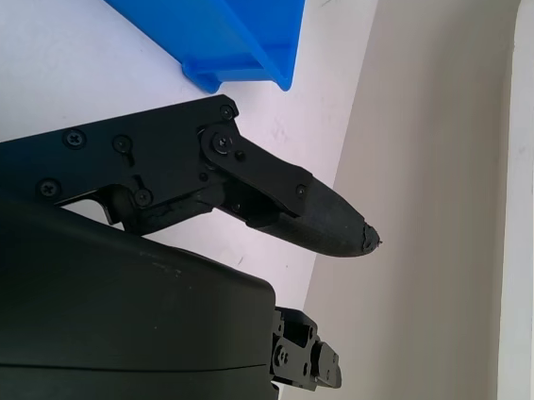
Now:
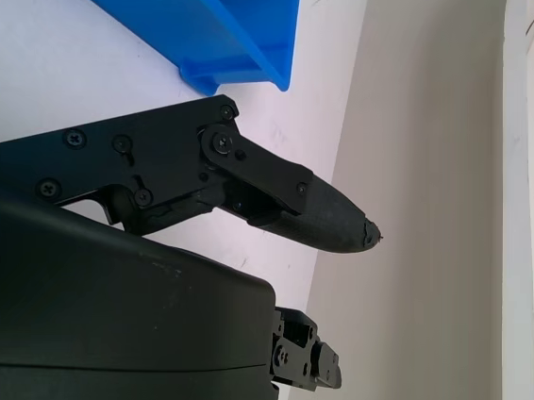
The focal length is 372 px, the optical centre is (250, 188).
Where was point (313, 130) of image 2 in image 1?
[317, 132]
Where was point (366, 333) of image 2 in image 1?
[362, 338]
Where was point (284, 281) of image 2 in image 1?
[282, 282]
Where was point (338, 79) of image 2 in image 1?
[344, 82]
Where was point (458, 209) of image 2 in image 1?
[459, 217]
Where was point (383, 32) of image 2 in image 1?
[391, 36]
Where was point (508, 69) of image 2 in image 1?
[517, 77]
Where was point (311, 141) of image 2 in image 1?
[314, 143]
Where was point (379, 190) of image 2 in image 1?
[381, 194]
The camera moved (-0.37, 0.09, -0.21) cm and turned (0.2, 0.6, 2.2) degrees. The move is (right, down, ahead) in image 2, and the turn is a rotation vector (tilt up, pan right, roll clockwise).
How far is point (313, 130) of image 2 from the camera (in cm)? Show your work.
In image 1: (317, 132)
Lens distortion: small
With the camera's turn undone = (317, 132) rotated by (-0.2, -0.6, -2.2) degrees = (311, 131)
Disparity in x = 311 - 313 = -2 px, too small to triangulate
Depth: about 49.5 cm
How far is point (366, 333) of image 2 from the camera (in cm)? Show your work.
In image 1: (362, 338)
Lens distortion: small
With the camera's turn undone = (362, 338) rotated by (-0.2, -0.6, -2.2) degrees = (364, 335)
Disparity in x = 364 - 366 = -2 px, too small to triangulate
Depth: about 45.5 cm
